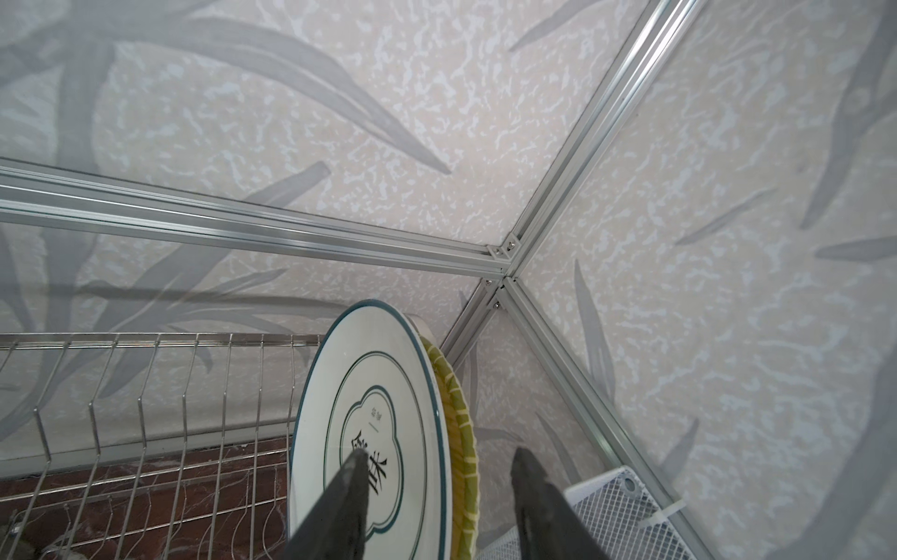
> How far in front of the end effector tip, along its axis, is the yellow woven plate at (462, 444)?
roughly 5.3 centimeters
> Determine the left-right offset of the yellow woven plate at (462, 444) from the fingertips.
1.2 centimeters to the right
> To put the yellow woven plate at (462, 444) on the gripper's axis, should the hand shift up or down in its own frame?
down
